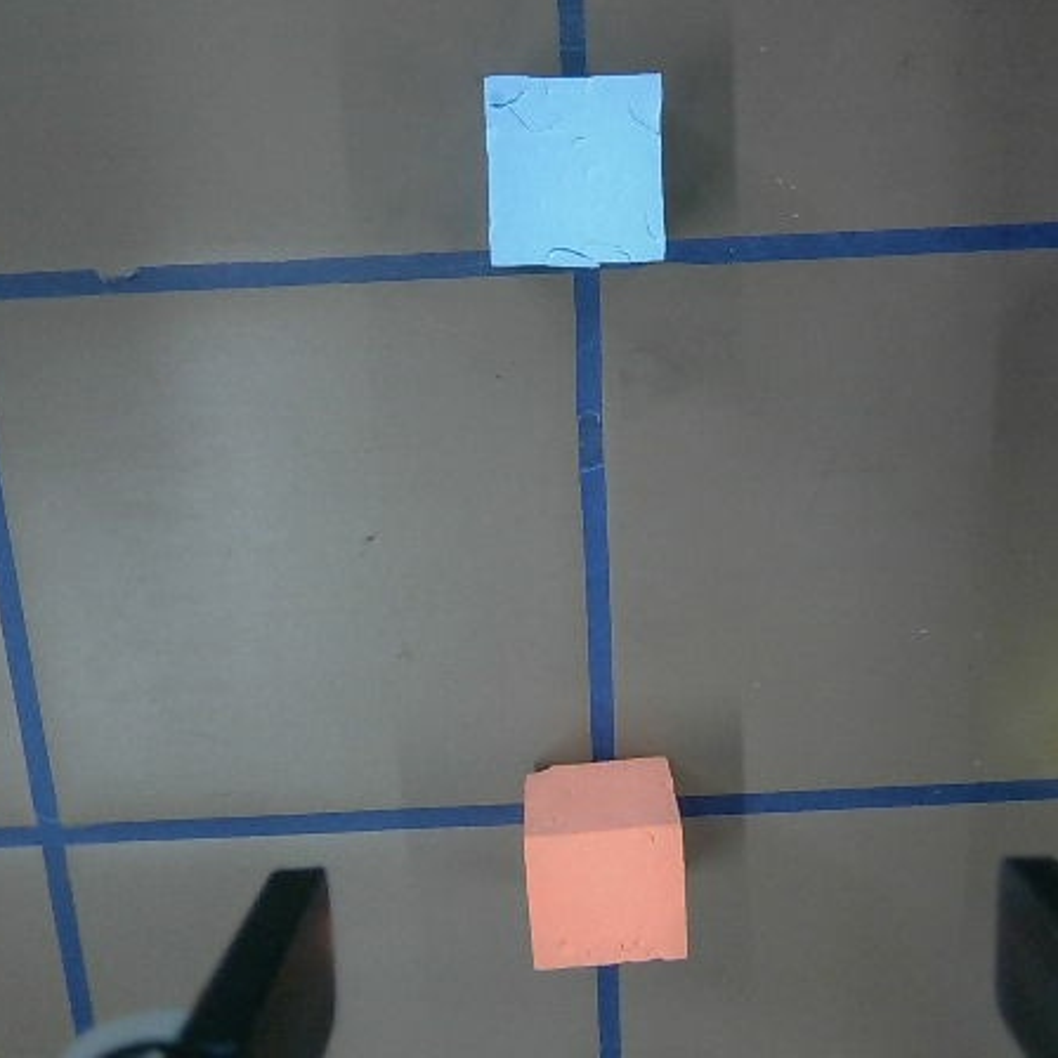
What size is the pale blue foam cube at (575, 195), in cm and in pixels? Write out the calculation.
True size ≈ 5.9 cm
Opposite edges: (572, 78), (578, 265)
Size in the image = sqrt((578 - 572)^2 + (265 - 78)^2) = 187 px
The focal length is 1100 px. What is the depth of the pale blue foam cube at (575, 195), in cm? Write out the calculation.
Distance = focal length * true size / size in the image = 1100 * 5.9 / 187 = 34.7 cm
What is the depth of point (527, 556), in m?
0.46
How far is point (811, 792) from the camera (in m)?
0.48
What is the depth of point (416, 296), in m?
0.43
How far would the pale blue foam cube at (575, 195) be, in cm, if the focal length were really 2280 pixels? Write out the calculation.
Distance = focal length * true size / size in the image = 2280 * 5.9 / 187 = 71.9 cm
